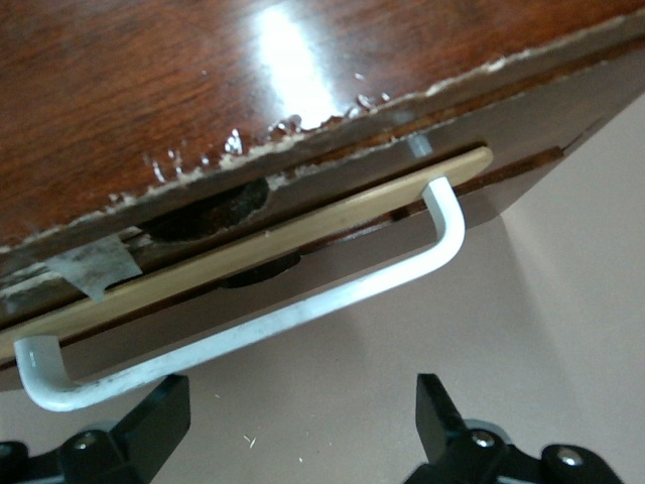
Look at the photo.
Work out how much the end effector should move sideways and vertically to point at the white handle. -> It needs 3.3 inches to the left and 0.7 inches up.
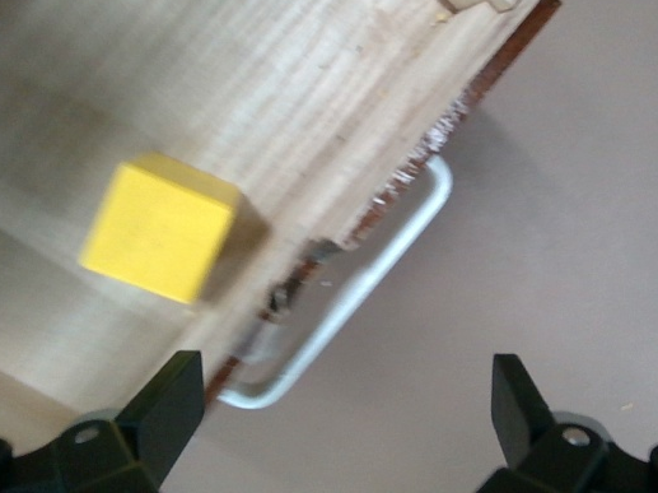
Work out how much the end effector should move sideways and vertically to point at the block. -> It needs 3.1 inches to the left and 2.0 inches up.
